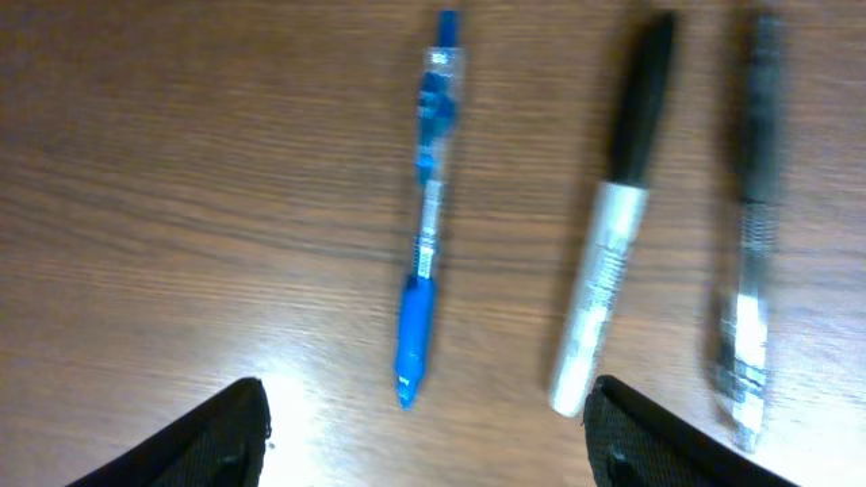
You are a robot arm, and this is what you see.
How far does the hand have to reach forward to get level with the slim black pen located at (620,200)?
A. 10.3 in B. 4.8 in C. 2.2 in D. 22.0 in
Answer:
C.
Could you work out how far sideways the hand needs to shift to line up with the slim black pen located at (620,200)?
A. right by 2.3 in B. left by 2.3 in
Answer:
A.
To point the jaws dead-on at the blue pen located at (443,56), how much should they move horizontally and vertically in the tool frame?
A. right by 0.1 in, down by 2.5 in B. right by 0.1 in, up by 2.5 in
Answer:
B.
